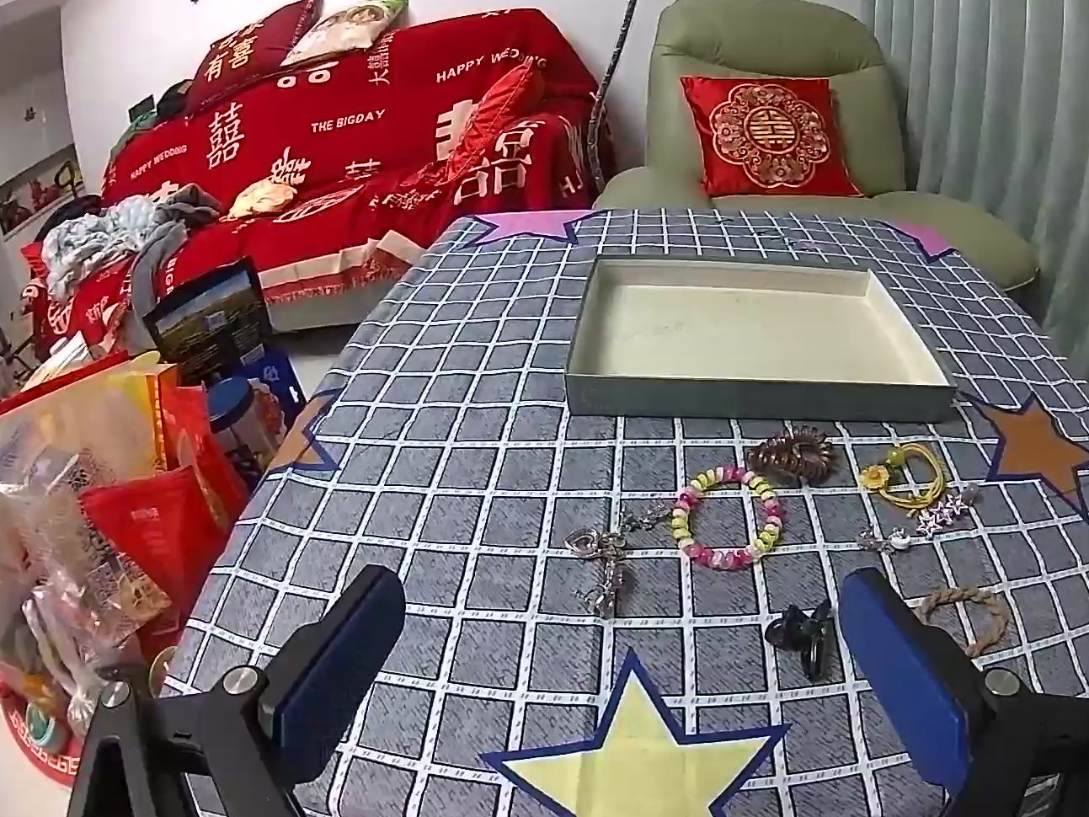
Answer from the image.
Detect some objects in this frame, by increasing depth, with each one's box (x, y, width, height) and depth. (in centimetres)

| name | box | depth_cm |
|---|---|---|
| black hair claw clip | [765, 600, 71, 83] | 22.0 |
| brown braided hair tie | [914, 588, 96, 71] | 22.9 |
| colorful beaded bracelet | [670, 467, 112, 102] | 26.7 |
| yellow hair tie | [858, 443, 89, 68] | 30.5 |
| brown spiral hair tie | [746, 428, 95, 55] | 32.7 |
| red snack bag | [158, 384, 90, 153] | 41.6 |
| shallow rectangular box | [565, 256, 390, 166] | 43.9 |
| red square pillow | [446, 56, 99, 125] | 108.3 |
| red square pillow | [681, 77, 182, 120] | 111.6 |
| red sofa cover | [24, 9, 573, 341] | 145.9 |

